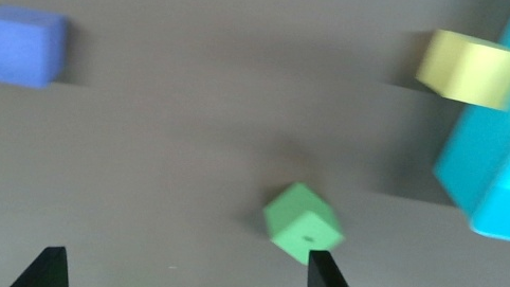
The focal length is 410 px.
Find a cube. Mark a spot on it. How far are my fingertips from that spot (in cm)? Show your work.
Where the fingertips would meet: pixel (191, 258), depth ≈ 16.4 cm
Cube: pixel (468, 70), depth ≈ 40.5 cm
Forward = object depth − fingertip depth = 40.5 − 16.4 = 24.1 cm
Right of the fingertips ≈ 26.0 cm
Down from the fingertips ≈ -9.9 cm
Distance = √(forward² + right² + down²) = √(24.1² + 26.0² + (-9.9)²) = 36.8 cm
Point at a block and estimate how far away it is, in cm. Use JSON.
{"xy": [19, 41], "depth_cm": 37.4}
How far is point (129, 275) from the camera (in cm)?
57.5
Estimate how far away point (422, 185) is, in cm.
53.4
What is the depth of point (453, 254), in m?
0.586
